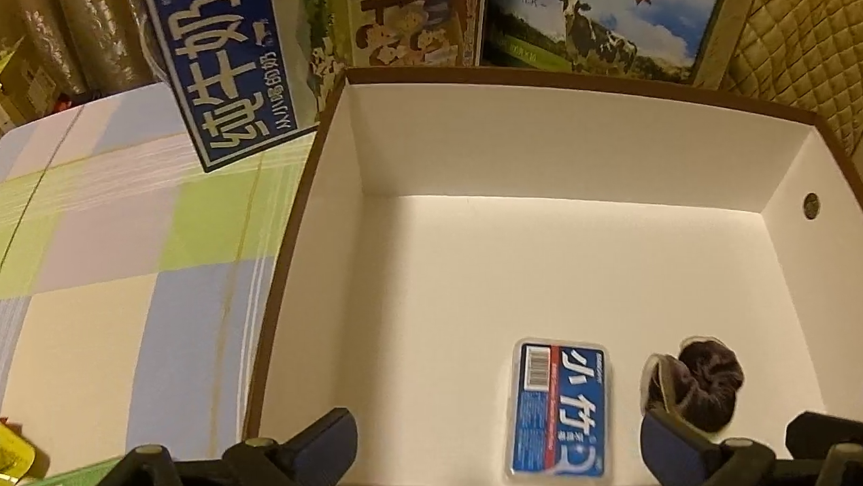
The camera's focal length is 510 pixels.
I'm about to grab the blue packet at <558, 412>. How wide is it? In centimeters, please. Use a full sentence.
The real-world width of the blue packet at <558, 412> is close to 5.0 centimeters.
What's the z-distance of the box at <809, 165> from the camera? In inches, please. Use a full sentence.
Along the camera's viewing axis, the box at <809, 165> is 13.0 inches out.
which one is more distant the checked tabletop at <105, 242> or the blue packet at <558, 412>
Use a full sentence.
For the checked tabletop at <105, 242> versus the blue packet at <558, 412>, the deeper object is the checked tabletop.
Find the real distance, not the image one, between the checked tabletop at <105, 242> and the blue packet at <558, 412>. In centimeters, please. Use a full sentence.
distance from the checked tabletop at <105, 242> to the blue packet at <558, 412> is roughly 39.4 centimeters
